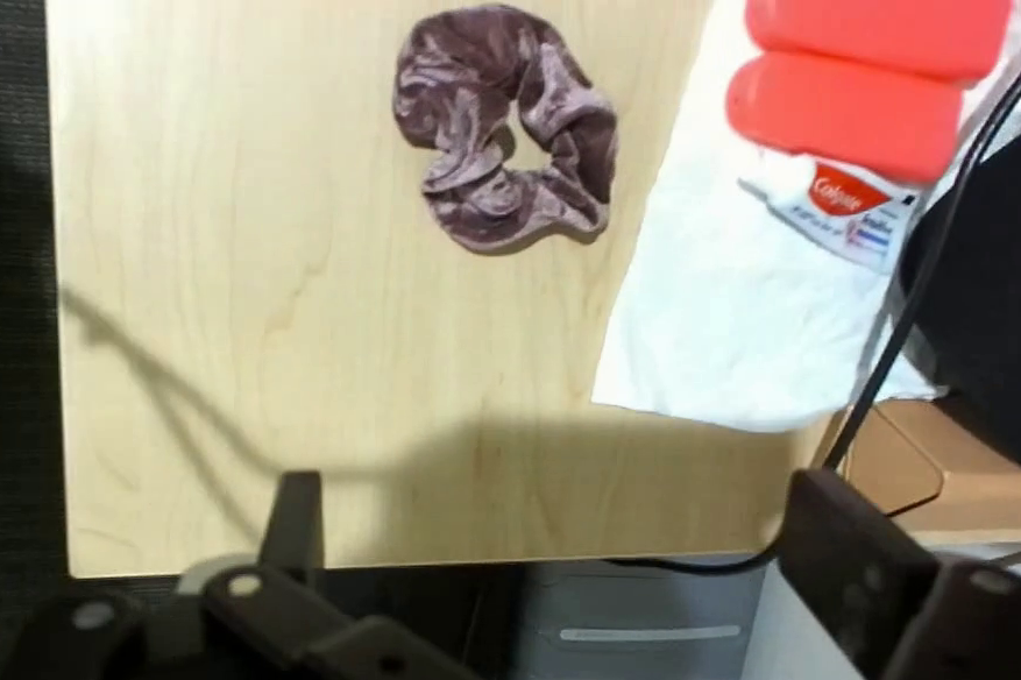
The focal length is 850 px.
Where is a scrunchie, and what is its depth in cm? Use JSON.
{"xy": [483, 56], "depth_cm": 33.2}
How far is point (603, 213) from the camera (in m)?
0.359
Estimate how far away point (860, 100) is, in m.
0.370
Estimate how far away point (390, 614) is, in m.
1.060
